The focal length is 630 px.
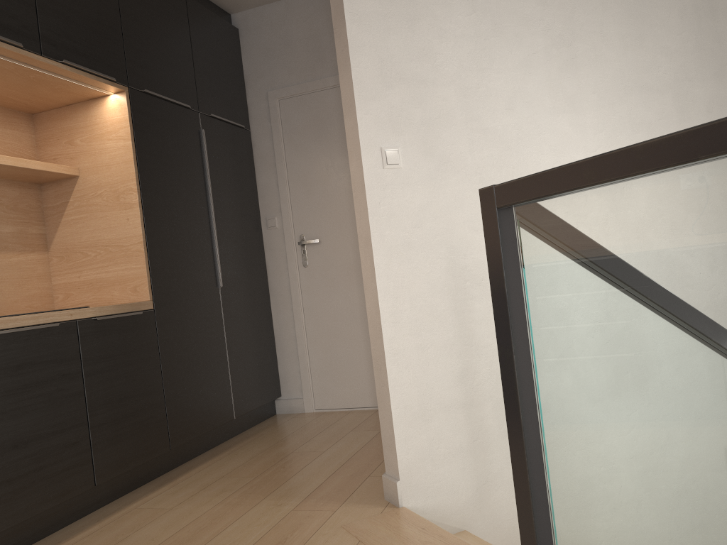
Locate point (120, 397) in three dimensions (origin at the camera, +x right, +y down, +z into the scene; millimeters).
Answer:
(-1075, 551, 2782)

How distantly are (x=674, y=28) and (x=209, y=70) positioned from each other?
100 inches

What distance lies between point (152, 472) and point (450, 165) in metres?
1.99

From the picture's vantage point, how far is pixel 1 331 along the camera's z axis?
2.24 m

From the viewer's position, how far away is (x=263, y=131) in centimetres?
418

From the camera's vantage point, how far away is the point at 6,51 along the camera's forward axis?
244cm

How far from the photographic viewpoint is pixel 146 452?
290cm

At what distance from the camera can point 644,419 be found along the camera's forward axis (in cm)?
106

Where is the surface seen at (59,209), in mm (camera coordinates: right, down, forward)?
(-1547, -320, 3208)

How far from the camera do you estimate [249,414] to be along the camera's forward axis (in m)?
3.88

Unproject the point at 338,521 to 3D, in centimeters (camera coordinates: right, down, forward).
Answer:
(-9, 87, 221)

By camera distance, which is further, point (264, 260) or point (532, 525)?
point (264, 260)

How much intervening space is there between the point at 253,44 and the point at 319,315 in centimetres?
185

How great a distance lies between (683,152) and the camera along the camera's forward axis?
0.92 metres

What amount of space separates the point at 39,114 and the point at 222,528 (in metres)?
2.29

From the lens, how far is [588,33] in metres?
2.80

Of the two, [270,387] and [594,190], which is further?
[270,387]

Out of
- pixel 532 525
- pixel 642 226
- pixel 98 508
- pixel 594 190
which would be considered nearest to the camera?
pixel 642 226

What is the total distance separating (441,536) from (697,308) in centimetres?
132

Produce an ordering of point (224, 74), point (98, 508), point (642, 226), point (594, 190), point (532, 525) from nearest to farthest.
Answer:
point (642, 226), point (594, 190), point (532, 525), point (98, 508), point (224, 74)

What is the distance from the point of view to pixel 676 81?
3.04m

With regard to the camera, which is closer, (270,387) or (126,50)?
(126,50)

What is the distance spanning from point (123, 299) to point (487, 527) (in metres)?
1.98
